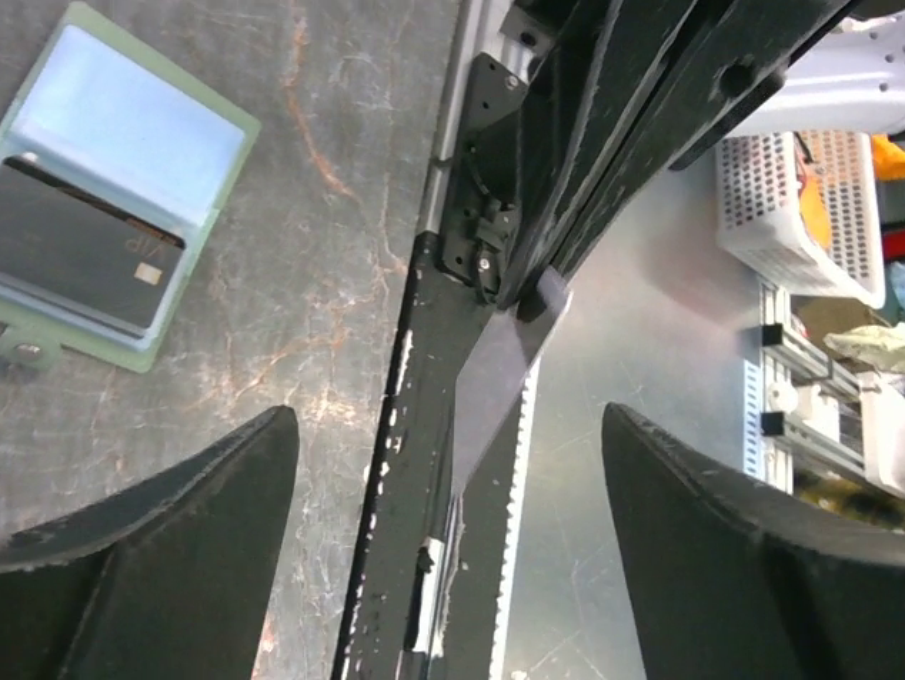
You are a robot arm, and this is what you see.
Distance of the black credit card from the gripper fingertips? 25.3 centimetres in a straight line.
